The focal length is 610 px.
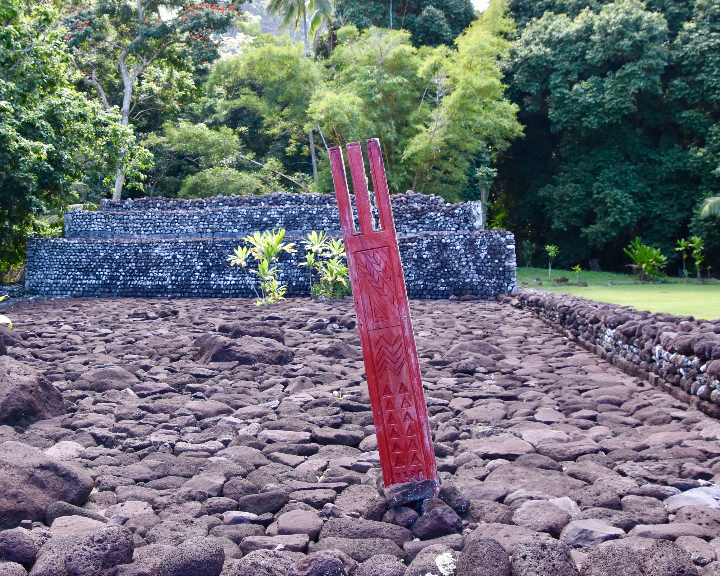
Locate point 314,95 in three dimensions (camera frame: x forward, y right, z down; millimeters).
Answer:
(22672, -1703, -7175)

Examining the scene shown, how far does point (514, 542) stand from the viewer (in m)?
2.71

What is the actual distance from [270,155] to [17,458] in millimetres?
25023

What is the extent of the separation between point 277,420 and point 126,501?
169cm

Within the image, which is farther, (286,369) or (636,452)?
(286,369)

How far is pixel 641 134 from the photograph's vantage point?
24688 millimetres

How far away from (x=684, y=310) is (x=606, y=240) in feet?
48.5

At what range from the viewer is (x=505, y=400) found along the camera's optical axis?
5656 mm

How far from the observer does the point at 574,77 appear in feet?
77.2

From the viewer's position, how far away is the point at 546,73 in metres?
24.7

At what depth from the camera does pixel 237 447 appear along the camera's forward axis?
14.0 feet

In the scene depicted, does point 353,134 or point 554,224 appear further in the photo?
point 554,224

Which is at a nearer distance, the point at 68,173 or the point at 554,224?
the point at 68,173

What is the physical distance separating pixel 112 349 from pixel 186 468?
4.63m

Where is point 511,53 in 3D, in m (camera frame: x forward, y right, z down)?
(25.17, 6.28, -9.69)

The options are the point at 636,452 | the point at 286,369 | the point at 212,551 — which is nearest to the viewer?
the point at 212,551

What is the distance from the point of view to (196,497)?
3410mm

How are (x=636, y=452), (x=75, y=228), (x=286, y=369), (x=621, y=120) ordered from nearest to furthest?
(x=636, y=452), (x=286, y=369), (x=75, y=228), (x=621, y=120)

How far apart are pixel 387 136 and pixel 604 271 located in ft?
34.0

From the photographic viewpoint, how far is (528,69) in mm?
24531

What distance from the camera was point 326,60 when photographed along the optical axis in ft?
91.1

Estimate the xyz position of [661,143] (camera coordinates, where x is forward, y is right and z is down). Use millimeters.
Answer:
(24531, 12161, -5818)

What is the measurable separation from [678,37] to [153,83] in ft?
66.5
